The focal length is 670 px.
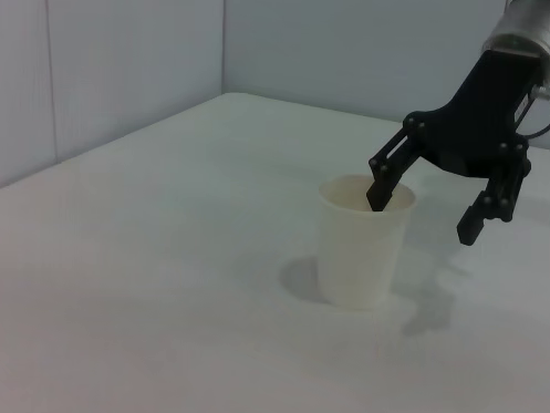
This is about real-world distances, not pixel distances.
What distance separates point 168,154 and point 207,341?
1.114ft

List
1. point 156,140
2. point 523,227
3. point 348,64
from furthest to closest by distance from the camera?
point 348,64 > point 156,140 > point 523,227

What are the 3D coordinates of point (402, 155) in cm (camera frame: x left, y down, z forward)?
(-8.6, -3.4, 45.1)

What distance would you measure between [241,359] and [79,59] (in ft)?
1.277

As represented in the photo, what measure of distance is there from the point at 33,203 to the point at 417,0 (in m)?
0.519

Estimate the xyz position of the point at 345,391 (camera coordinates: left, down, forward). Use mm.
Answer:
(-41, 108, 396)

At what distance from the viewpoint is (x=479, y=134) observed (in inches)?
16.73

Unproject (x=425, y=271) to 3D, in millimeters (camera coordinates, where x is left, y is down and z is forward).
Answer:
(-120, 52, 537)

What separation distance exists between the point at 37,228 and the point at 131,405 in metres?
0.228

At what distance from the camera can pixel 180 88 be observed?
0.868m

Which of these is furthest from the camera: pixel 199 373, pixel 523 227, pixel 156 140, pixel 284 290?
pixel 156 140

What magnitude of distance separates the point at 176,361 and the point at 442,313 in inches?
7.60

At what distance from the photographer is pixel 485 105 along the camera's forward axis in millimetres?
434

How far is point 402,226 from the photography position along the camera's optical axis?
45.6cm

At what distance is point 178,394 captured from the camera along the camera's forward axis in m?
0.382

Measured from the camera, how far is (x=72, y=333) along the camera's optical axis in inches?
16.74

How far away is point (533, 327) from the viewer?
475 mm

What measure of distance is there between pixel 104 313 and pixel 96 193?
0.200 m

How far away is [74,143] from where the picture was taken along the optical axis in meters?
0.695

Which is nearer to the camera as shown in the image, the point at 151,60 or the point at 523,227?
the point at 523,227

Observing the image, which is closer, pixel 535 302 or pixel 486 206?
pixel 486 206

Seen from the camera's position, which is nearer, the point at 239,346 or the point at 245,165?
the point at 239,346

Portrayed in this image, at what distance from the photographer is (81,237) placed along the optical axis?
54.1 cm
